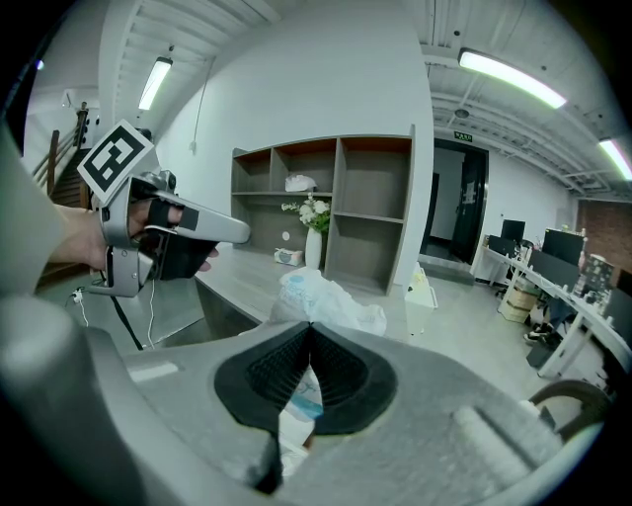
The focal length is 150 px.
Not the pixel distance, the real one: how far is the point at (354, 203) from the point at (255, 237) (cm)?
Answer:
Around 64.1 cm
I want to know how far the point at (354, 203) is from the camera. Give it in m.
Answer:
Around 0.597 m
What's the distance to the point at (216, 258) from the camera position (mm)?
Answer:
Around 712 mm
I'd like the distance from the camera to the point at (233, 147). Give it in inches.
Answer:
Around 33.1 in
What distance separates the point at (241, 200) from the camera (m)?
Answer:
Around 0.826 m
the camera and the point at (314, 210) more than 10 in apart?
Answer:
Yes
